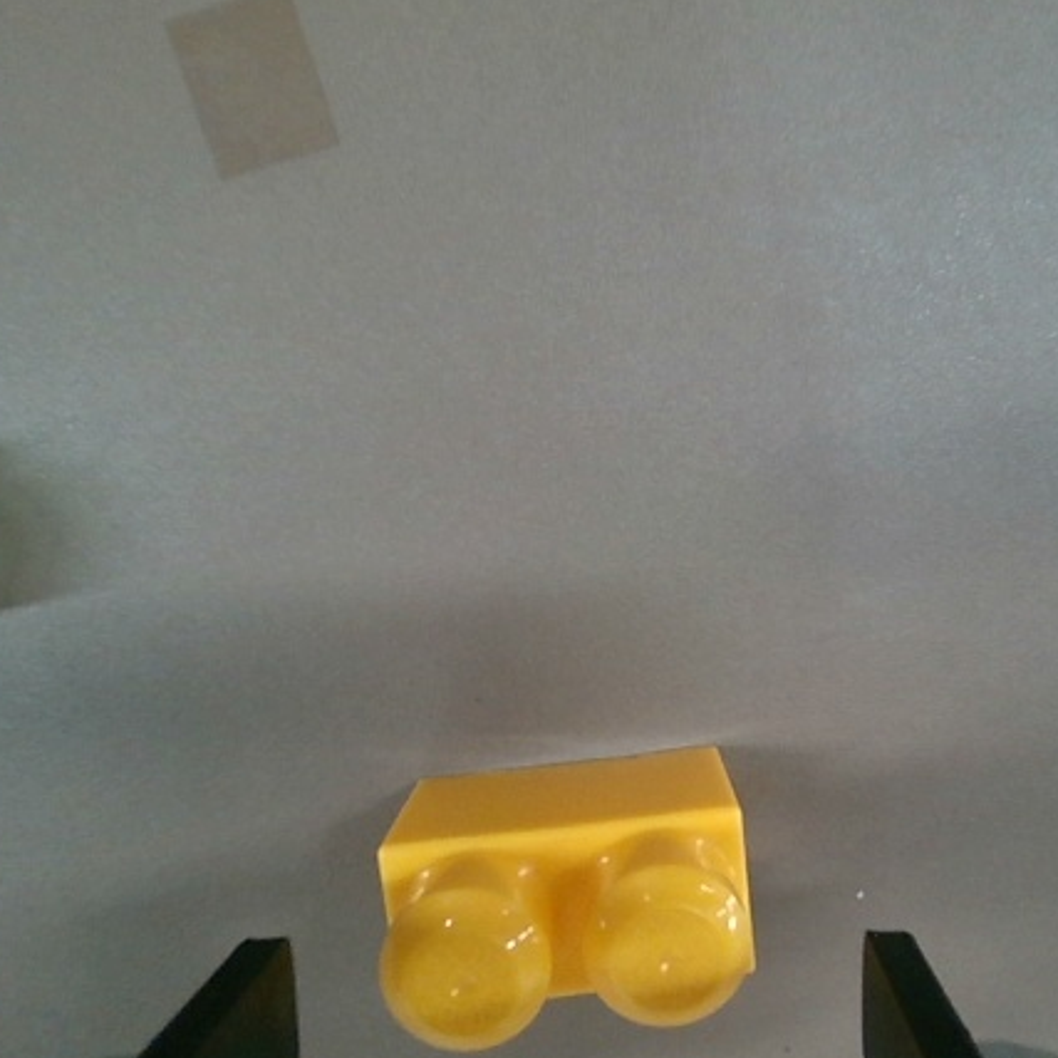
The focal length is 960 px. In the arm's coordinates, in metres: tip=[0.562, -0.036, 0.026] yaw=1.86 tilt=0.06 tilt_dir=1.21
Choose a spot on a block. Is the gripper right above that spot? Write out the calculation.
Block: pixel (541, 883)
Going straight down, the gripper lands at: (584, 953)
Offset right in the picture: about -0.007 m
Offset up in the picture: about 0.011 m
Picture right, in the arm's axes = (cos(yaw), sin(yaw)) = (cos(1.86), sin(1.86)) = (-0.285, 0.958)
Picture up, in the arm's axes = (-sin(yaw), cos(yaw)) = (-0.958, -0.285)
Move = offset right * picture right + offset up * picture up = -0.007 * (-0.285, 0.958) + 0.011 * (-0.958, -0.285) = (-0.009, -0.010) m
New position = tip + move = (0.562, -0.036) + (-0.009, -0.010) = (0.553, -0.046) m
Distance to move = sqrt((-0.009)^2 + (-0.010)^2) = 0.013 m
Lined up (within 0.02 m)? 0.013 < 0.02, so yes
